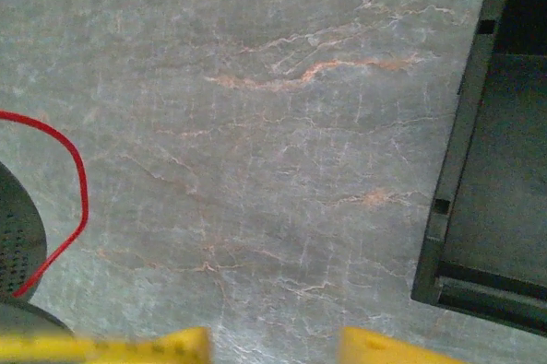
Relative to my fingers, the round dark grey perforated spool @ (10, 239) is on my left.
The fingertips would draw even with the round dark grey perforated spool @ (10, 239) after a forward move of 53 millimetres.
